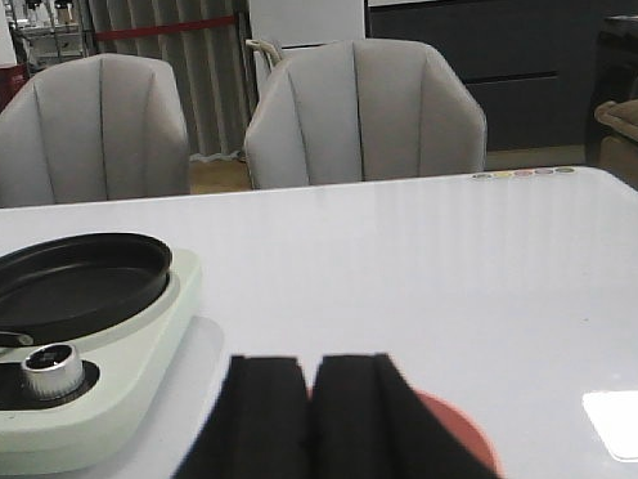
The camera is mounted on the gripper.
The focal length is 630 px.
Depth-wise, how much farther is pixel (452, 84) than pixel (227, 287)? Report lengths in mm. It's 599mm farther away.
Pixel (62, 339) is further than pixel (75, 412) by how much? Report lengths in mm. That's about 72mm.
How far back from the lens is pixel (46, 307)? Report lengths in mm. Roughly 486mm.
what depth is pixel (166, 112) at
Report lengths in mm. 1372mm.
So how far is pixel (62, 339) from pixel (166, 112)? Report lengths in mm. About 1016mm.
